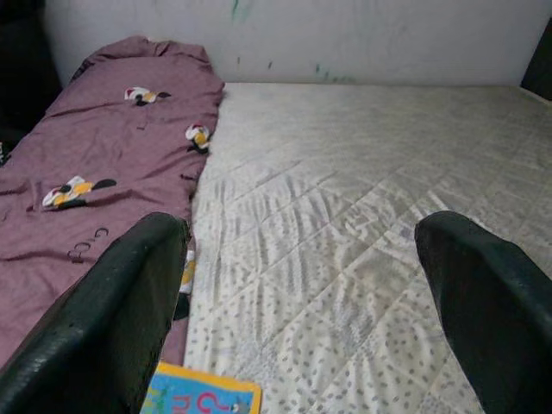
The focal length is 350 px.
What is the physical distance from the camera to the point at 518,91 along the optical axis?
136.5 cm

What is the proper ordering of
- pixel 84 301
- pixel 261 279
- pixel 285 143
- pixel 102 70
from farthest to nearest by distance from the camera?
1. pixel 102 70
2. pixel 285 143
3. pixel 261 279
4. pixel 84 301

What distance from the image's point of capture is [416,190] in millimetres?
796

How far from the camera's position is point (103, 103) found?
1012 millimetres

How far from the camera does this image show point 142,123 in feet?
3.071

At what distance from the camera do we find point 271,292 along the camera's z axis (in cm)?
55.5

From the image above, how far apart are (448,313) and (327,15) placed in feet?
4.487

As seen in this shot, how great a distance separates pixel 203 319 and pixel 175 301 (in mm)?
449

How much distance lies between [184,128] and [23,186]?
0.376 meters

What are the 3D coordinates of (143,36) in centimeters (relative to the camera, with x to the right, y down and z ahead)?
(-46.7, -59.1, 124.2)

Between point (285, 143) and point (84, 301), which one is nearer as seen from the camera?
point (84, 301)

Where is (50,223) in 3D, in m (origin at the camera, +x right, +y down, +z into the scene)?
(-0.408, 0.036, 0.638)

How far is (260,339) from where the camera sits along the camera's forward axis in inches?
19.37

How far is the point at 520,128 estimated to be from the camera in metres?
1.101

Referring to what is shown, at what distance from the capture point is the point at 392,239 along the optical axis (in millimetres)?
663

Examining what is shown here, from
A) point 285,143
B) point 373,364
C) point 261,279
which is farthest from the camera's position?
point 285,143

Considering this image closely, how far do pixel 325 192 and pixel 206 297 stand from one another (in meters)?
0.360

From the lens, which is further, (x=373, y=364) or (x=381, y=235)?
(x=381, y=235)

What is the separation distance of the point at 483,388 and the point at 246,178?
0.748 meters

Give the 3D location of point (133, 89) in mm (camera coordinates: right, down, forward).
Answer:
(-439, -354, 1086)

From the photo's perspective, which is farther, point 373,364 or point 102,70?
point 102,70

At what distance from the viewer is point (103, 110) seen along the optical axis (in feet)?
3.257

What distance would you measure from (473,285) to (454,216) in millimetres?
22
